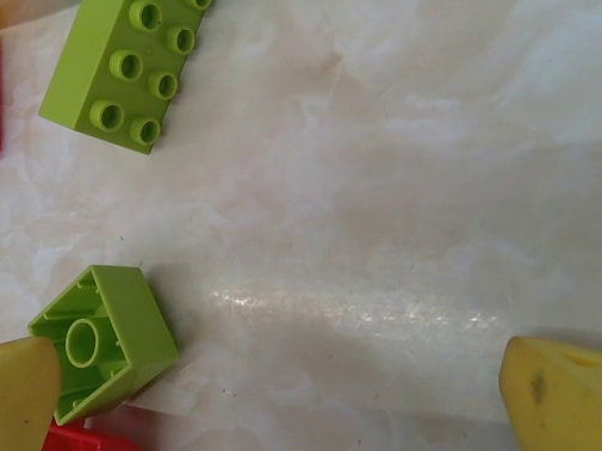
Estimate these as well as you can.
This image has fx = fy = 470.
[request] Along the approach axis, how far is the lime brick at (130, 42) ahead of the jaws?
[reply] About 77 millimeters.
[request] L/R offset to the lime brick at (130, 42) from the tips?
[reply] 45 millimeters to the left.
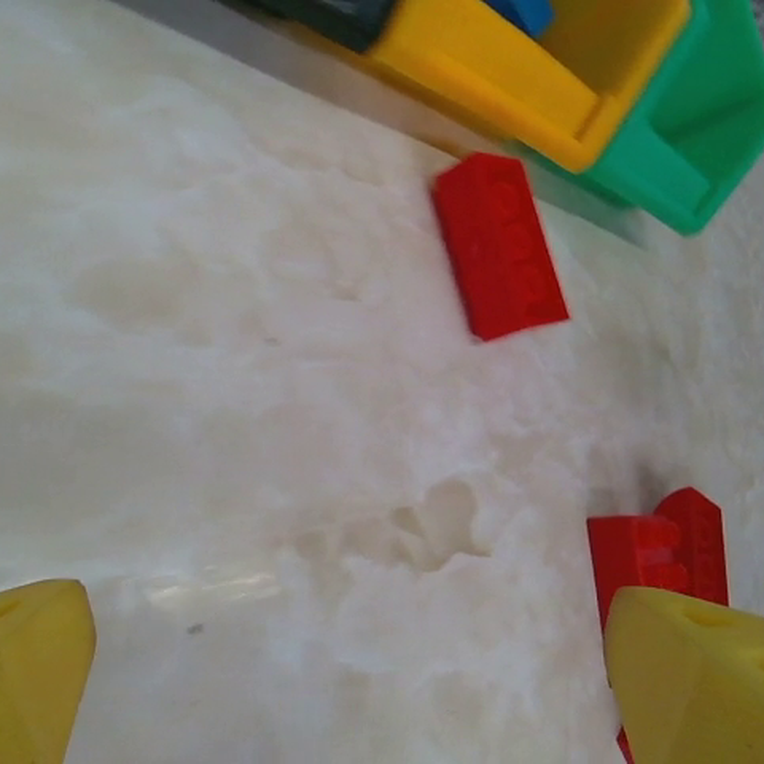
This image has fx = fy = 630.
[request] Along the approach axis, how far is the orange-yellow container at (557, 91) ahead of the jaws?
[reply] About 183 millimeters.
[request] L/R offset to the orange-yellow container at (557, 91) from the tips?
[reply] 76 millimeters to the right.
